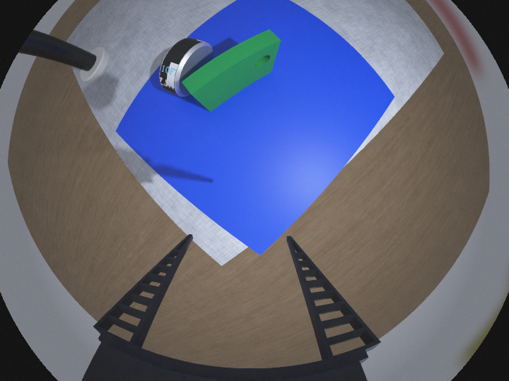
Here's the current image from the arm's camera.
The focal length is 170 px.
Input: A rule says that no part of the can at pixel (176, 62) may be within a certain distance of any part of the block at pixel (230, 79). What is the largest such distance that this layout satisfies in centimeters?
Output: 1.7
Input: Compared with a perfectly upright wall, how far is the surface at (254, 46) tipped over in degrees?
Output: 90
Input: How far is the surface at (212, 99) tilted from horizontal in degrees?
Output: 90
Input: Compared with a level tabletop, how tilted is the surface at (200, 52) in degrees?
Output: 90
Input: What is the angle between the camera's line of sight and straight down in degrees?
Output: 14
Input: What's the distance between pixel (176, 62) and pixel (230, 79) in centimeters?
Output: 7.0
